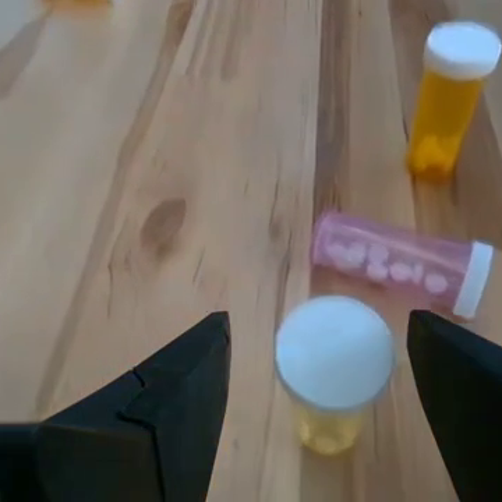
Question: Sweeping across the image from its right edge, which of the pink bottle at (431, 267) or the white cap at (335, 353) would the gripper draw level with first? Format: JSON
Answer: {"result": "the pink bottle"}

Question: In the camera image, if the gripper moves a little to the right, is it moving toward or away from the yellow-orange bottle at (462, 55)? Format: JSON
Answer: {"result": "toward"}

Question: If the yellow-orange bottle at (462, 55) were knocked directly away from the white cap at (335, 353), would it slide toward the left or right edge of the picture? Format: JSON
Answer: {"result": "right"}

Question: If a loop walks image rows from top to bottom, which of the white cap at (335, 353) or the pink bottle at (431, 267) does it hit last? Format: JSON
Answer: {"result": "the white cap"}

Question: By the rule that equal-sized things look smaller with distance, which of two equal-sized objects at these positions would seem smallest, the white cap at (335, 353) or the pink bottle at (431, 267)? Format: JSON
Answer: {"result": "the pink bottle"}

